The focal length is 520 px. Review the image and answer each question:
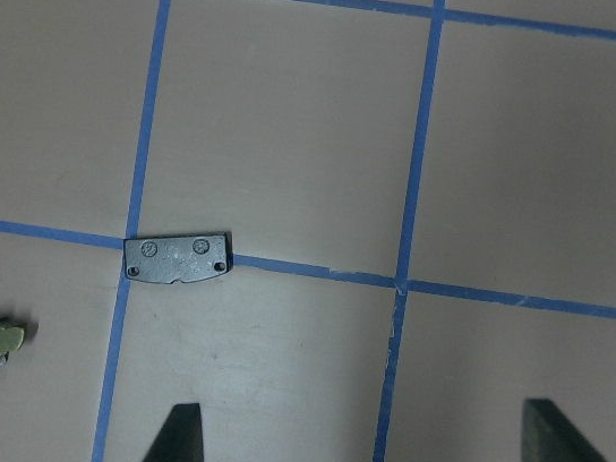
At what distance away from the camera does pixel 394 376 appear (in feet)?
1.482

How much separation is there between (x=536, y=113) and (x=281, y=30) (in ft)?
0.764

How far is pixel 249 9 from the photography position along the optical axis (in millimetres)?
457

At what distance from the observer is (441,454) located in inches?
17.73

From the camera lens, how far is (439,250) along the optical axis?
450 millimetres

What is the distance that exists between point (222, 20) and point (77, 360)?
0.323 meters

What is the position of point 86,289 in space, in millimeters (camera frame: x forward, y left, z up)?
(462, 193, -51)

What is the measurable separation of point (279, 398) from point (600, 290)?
29.2cm

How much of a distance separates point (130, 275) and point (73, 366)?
0.096 m

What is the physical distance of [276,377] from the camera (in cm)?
45.6

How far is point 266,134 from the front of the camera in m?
0.456

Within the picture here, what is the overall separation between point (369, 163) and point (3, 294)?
34.0 cm

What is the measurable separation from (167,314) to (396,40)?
31.1 centimetres

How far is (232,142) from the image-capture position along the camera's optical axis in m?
0.457

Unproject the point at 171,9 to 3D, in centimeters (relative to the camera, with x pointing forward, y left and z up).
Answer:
(45.9, 12.0, 19.5)

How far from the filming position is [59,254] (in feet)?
1.519

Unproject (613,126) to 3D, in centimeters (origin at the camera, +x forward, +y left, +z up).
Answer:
(44.5, -26.4, 9.1)

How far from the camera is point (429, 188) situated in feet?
1.478
